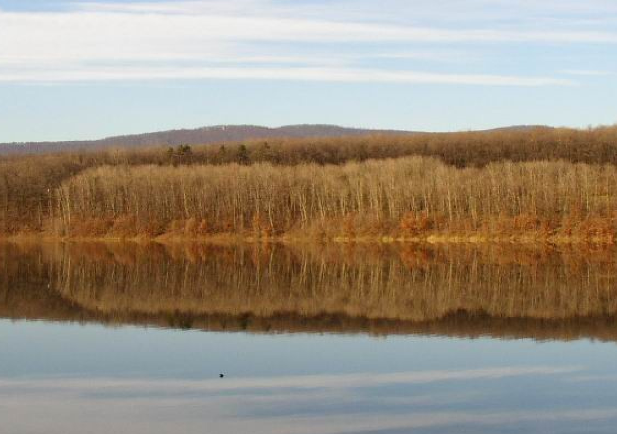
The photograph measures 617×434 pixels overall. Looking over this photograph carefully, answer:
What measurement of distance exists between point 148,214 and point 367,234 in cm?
1757

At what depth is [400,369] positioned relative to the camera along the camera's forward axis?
18.4 m

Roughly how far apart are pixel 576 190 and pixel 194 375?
45.8 metres

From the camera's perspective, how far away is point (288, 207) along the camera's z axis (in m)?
70.1

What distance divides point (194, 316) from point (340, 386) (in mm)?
10779

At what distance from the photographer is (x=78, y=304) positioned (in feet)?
99.3

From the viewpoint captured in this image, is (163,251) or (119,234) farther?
(119,234)

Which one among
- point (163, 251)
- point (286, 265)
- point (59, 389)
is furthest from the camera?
point (163, 251)

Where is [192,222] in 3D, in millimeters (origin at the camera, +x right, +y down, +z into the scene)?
(-7499, 358, 69880)

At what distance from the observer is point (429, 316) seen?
1016 inches

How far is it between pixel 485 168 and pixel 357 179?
26.4ft

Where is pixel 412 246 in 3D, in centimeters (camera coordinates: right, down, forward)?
(542, 156, 5691)

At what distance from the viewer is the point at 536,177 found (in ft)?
201

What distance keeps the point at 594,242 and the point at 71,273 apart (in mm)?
26355

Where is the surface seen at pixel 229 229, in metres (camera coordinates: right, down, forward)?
(-5.05, 0.78, 69.42)

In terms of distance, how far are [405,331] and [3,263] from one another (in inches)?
1240

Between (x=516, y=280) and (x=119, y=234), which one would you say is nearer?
(x=516, y=280)

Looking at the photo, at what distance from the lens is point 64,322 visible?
26222mm

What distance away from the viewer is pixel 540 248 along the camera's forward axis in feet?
174

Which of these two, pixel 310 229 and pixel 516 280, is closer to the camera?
pixel 516 280

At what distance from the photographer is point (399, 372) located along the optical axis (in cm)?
1807

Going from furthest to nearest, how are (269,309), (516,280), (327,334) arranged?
(516,280) → (269,309) → (327,334)

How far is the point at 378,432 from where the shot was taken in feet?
43.3
